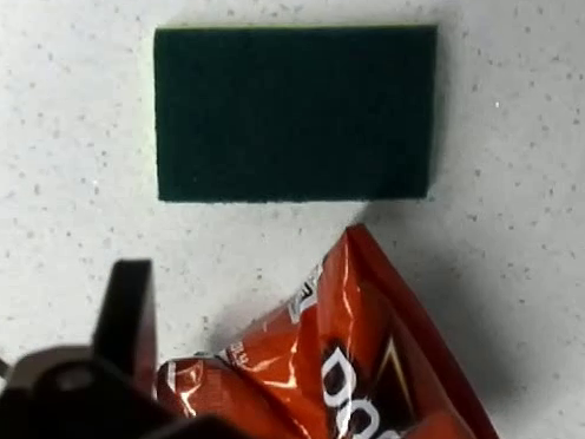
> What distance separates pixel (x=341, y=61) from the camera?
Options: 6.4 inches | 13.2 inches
13.2 inches
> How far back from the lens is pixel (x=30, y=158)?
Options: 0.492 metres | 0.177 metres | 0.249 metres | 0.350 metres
0.350 metres
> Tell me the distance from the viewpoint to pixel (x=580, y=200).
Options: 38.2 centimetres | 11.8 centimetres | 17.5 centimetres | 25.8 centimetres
38.2 centimetres
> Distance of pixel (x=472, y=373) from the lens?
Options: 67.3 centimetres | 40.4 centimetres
40.4 centimetres
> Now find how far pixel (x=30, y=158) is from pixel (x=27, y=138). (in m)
0.008 metres.
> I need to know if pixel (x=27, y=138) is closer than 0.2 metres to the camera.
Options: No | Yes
No
